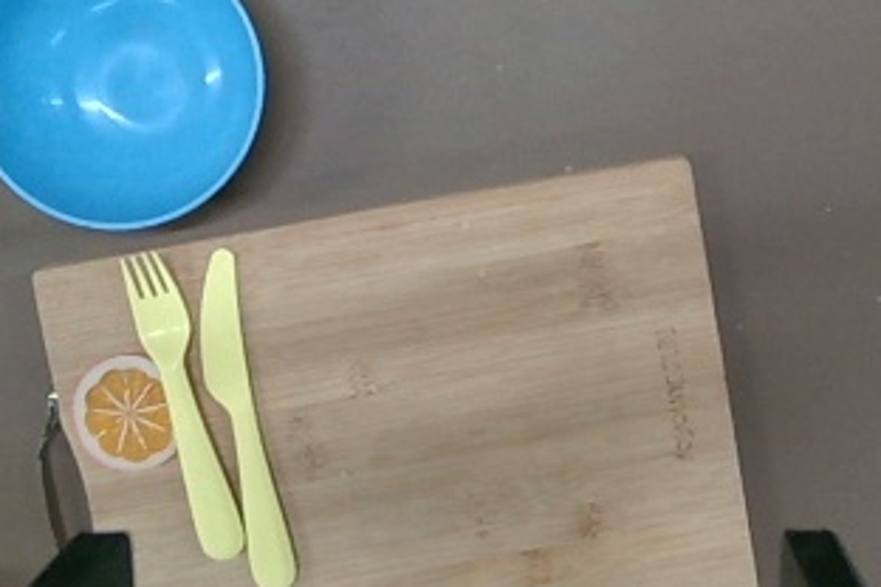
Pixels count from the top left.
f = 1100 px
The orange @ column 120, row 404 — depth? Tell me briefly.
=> Looking through the camera, the orange @ column 120, row 404 is about 53.5 cm away.
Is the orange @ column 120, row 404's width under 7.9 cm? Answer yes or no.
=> Yes
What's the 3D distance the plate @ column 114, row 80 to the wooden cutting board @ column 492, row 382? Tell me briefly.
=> The plate @ column 114, row 80 and the wooden cutting board @ column 492, row 382 are 23.7 cm apart.
